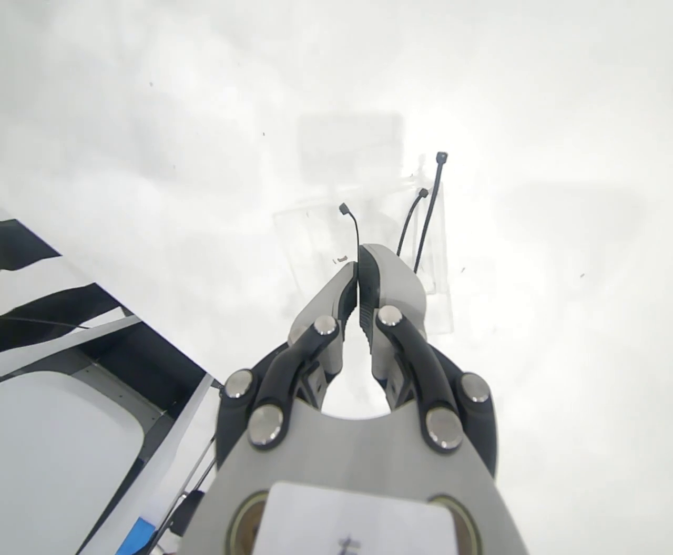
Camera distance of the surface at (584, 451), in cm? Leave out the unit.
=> 21.9
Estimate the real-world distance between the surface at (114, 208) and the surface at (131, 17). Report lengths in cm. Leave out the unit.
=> 13.1
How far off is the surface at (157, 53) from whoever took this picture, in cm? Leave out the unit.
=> 14.4
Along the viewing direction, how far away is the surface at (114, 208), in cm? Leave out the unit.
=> 19.0
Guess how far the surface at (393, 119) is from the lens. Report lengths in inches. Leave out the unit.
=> 5.5
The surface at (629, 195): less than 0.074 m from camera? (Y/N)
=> N.
